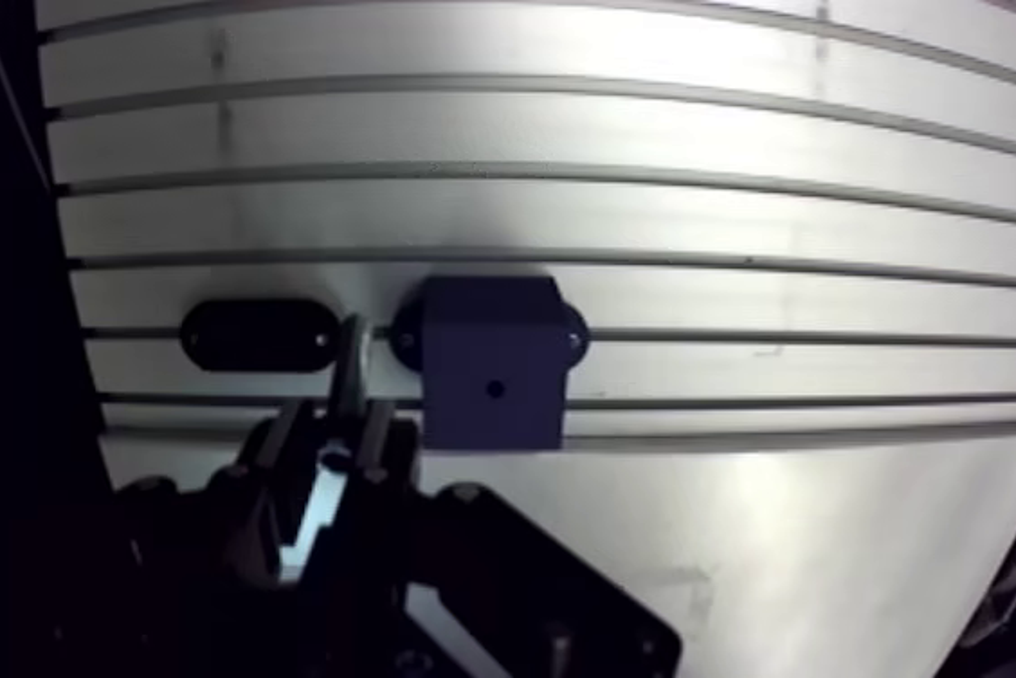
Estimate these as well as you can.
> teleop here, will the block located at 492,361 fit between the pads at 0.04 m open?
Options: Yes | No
No
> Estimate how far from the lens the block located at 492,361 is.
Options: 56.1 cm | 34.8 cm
34.8 cm
